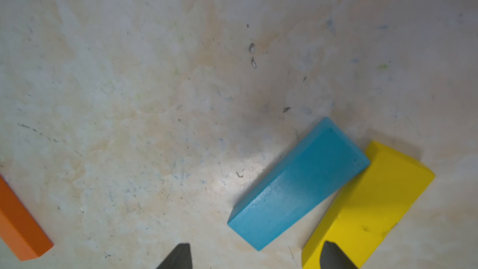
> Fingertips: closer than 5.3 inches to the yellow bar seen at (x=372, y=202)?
yes
